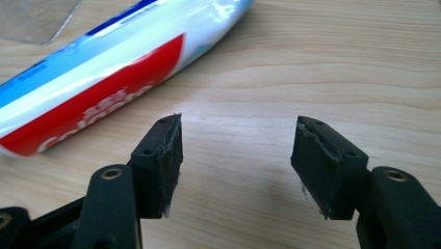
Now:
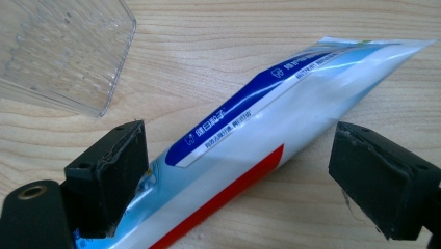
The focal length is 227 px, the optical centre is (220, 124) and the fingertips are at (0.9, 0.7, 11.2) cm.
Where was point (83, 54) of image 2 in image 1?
out of view
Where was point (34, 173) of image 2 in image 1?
out of view
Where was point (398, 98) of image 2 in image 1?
[287, 32]
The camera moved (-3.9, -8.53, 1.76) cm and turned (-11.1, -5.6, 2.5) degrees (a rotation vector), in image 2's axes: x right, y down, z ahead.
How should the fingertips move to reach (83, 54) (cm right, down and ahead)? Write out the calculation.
Match in image 1: out of view, so can't triangulate
Depth: about 12.6 cm
Right of the camera = (x - centre x) * depth / focal length = (83 - 220) * 12.6 / 227 = -7.6 cm
Down from the camera = (y - centre y) * depth / focal length = (54 - 124) * 12.6 / 227 = -3.9 cm
Offset = (right, down, depth) - fingertips = (-7.6, -3.9, 12.6) - (0.9, 0.7, 11.2) = (-8.5, -4.6, 1.4) cm
Is that point where the fingertips would close? no
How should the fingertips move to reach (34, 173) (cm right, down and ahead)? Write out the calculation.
Match in image 1: out of view, so can't triangulate
Depth: about 15.2 cm
Right of the camera: about -12.6 cm
Down from the camera: about 3.4 cm
Offset = (right, down, depth) - fingertips = (-12.6, 3.4, 15.2) - (0.9, 0.7, 11.2) = (-13.5, 2.7, 4.0) cm
Is that point where the fingertips would close? no
